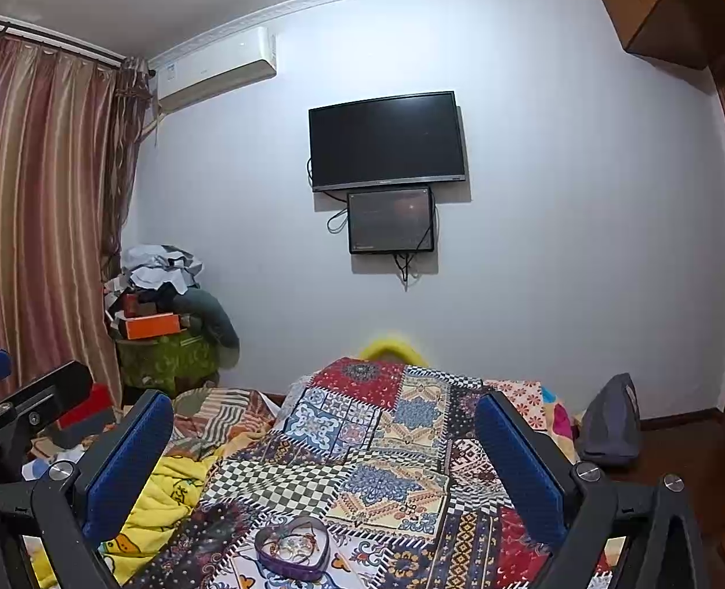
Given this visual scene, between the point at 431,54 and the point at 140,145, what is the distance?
1.98 m

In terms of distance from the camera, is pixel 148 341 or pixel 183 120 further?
pixel 183 120

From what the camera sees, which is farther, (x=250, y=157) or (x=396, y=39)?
(x=250, y=157)

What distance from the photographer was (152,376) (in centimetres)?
158.6

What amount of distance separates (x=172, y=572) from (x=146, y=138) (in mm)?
2545

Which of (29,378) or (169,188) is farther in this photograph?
(169,188)

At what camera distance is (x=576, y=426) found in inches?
56.86

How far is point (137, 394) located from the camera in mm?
1652

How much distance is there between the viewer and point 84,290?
1.53 meters

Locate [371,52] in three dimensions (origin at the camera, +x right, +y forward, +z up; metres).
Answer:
(0.084, 1.564, 1.260)

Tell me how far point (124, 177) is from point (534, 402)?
2488mm

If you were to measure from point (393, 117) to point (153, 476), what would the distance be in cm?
164.0

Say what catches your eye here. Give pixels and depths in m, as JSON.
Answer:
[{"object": "bag", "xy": [613, 422], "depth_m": 1.231}]

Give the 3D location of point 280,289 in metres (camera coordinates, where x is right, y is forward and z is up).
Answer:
(-0.430, 1.849, 0.026)

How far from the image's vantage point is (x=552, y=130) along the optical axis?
1403 millimetres

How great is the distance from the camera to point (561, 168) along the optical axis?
141.9 centimetres

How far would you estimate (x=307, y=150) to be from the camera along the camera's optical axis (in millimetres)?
1719

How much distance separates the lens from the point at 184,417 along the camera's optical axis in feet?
3.73
